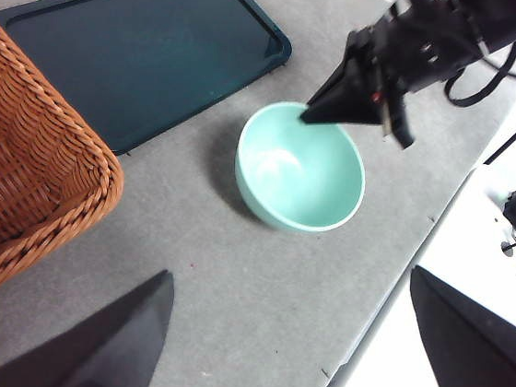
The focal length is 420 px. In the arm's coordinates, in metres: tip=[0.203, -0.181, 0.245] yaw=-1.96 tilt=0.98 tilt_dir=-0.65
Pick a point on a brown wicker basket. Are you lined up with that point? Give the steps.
Brown wicker basket: at (56, 174)
Spot straight below the gripper: (181, 382)
Error right in the image ≈ -0.113 m
Error up in the image ≈ 0.128 m
Image right, in the arm's axes = (cos(yaw), sin(yaw)) = (cos(-1.96), sin(-1.96)) = (-0.379, -0.925)
Image up, in the arm's axes = (-sin(yaw), cos(yaw)) = (0.925, -0.379)
Move = error right × image right + error up × image up = -0.113 × (-0.379, -0.925) + 0.128 × (0.925, -0.379) = (0.161, 0.056) m
Target = tip + move = (0.203, -0.181) + (0.161, 0.056) = (0.364, -0.125) m
Length of the move = √(0.161² + 0.056²) = 0.170 m
Lined up (within 0.02 m)? 0.170 ≥ 0.02, so no
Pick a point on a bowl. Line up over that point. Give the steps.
Bowl: at (299, 171)
Spot straight below the gripper: (181, 382)
Error right in the image ≈ 0.086 m
Error up in the image ≈ 0.193 m
Image right, in the arm's axes = (cos(yaw), sin(yaw)) = (cos(-1.96), sin(-1.96)) = (-0.379, -0.925)
Image up, in the arm's axes = (-sin(yaw), cos(yaw)) = (0.925, -0.379)
Move = error right × image right + error up × image up = 0.086 × (-0.379, -0.925) + 0.193 × (0.925, -0.379) = (0.146, -0.153) m
Target = tip + move = (0.203, -0.181) + (0.146, -0.153) = (0.349, -0.334) m
Length of the move = √(0.146² + (-0.153)²) = 0.211 m
Already lined up (within 0.02 m)? 0.211 ≥ 0.02, so no
